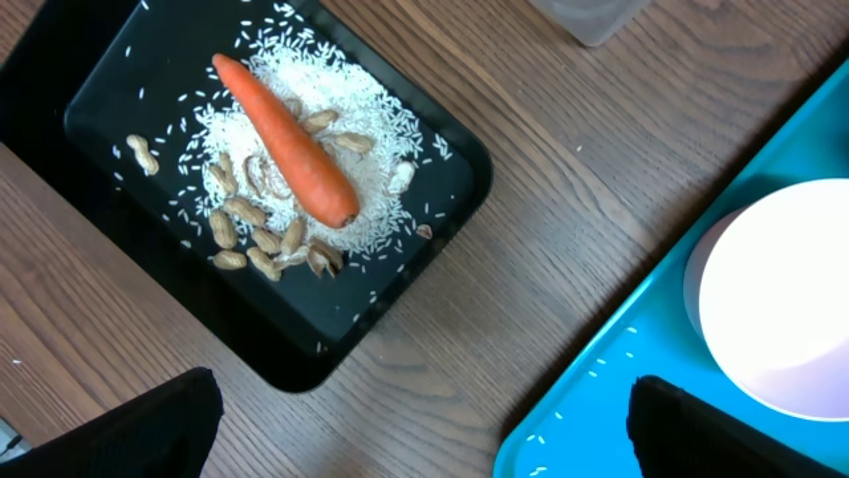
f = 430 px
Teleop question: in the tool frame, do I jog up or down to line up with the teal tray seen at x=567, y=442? down
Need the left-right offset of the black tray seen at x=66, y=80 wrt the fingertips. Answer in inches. left 9 in
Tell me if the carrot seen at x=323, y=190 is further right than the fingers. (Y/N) N
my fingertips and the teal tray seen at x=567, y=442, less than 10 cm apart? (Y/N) N
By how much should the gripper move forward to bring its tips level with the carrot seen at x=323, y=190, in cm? 16 cm
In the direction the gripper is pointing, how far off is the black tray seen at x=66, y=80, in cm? 23 cm
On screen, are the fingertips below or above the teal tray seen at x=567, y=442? above
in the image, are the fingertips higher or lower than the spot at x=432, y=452 higher
